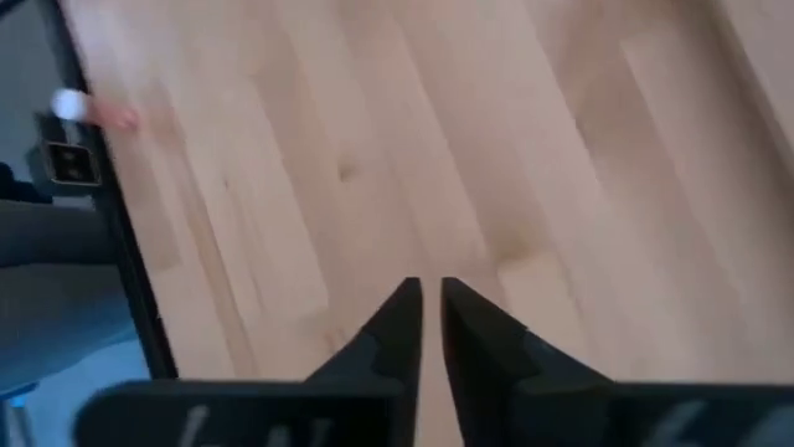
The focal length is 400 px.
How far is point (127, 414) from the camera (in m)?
0.035
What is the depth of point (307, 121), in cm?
35.4
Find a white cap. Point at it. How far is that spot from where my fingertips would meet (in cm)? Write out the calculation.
Where the fingertips would meet: at (434, 290), depth ≈ 10.9 cm
White cap: at (70, 99), depth ≈ 35.2 cm
Ahead = object depth - fingertip depth = 35.2 - 10.9 = 24.3 cm
Right of the fingertips ≈ -30.0 cm
Down from the fingertips ≈ -12.6 cm
Distance = √(ahead² + right² + down²) = √(24.3² + (-30.0)² + (-12.6)²) = 40.6 cm
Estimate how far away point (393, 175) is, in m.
0.332
